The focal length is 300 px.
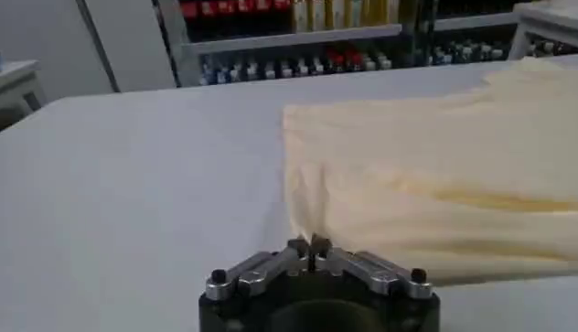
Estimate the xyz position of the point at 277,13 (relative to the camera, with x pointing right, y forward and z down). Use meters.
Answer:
(-0.044, 1.180, -0.595)

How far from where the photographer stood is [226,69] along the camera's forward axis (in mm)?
1376

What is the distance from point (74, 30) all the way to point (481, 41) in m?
2.106

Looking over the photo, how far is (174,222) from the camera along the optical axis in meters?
0.268

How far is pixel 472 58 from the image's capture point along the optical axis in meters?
1.288

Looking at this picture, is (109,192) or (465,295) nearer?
(465,295)

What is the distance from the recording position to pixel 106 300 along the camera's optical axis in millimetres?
208

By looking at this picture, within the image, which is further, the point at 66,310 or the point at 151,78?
the point at 151,78

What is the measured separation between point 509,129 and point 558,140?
0.150 feet

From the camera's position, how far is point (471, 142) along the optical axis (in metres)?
0.340

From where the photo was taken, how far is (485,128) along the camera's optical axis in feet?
1.187

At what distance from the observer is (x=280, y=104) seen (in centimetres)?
46.3

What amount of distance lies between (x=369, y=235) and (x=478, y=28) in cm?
153.7

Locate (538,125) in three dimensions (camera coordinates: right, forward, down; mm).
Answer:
(298, 356, -48)

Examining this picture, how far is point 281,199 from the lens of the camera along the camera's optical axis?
0.283 meters

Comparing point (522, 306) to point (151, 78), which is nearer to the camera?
point (522, 306)

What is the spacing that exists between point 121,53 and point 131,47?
0.076 metres

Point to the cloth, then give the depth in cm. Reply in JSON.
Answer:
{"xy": [436, 181], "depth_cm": 28.7}
